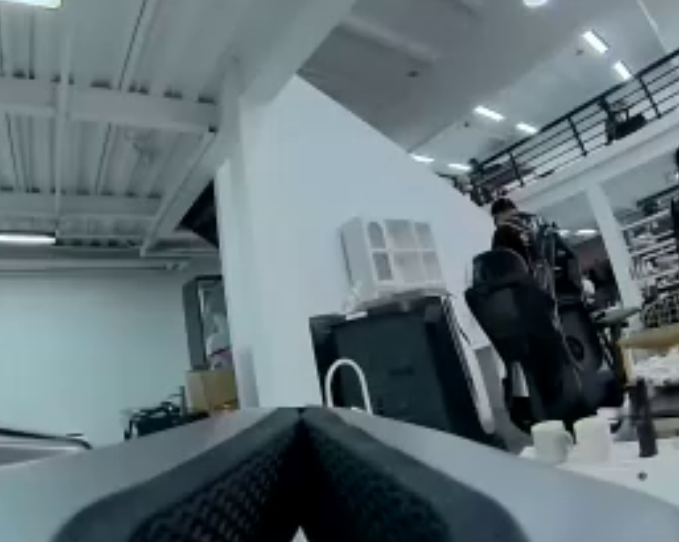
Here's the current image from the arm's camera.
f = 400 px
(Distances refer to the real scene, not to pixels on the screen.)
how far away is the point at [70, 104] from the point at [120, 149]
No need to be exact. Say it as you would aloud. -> Three feet.
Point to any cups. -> [542, 440]
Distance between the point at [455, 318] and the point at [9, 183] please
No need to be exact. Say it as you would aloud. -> Twelve feet.
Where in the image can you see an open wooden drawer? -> Not visible.
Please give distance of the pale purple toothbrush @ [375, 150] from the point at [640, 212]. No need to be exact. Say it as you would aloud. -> Pale purple toothbrush not found.
